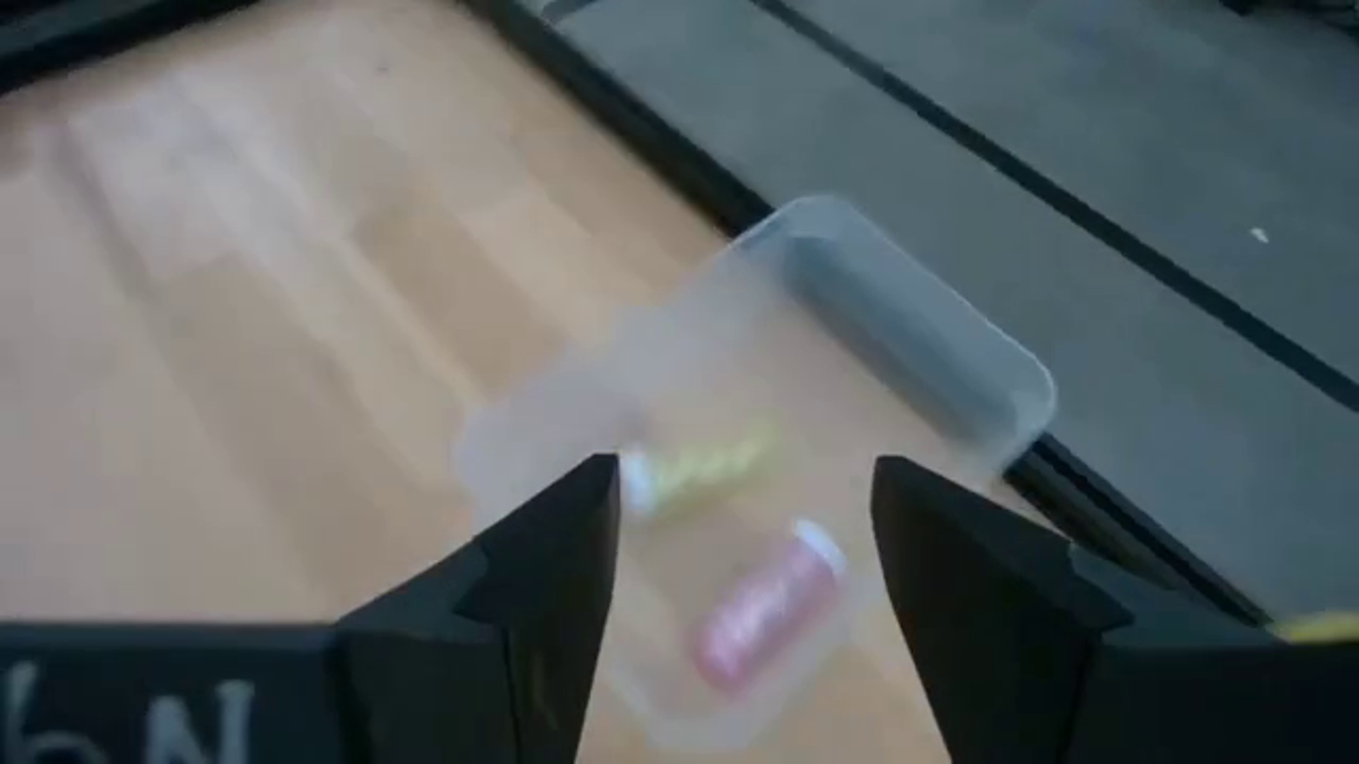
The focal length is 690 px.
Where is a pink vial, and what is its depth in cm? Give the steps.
Location: (786, 593)
Opposite edges: (705, 678), (833, 541)
Size in pixels = √((833 − 705)² + (678 − 541)²) = 187 px
Actual size ≈ 7.1 cm
Depth = focal length × actual size / size in pixels = 690 × 7.1 / 187 = 26.2 cm
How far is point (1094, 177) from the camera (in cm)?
157.9
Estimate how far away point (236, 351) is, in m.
0.31
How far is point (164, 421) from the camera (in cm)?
28.8
